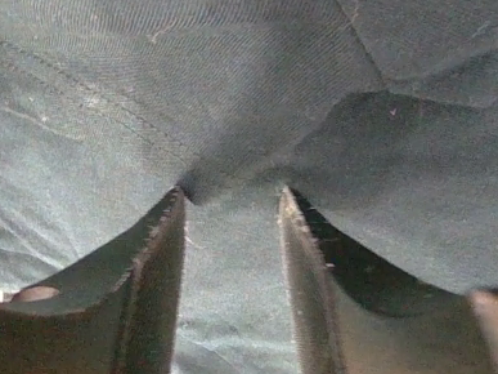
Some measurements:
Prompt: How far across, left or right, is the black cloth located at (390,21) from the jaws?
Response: 31 millimeters right

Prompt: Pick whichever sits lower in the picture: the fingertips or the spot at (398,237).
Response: the spot at (398,237)

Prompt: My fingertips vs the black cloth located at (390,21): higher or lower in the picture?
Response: lower

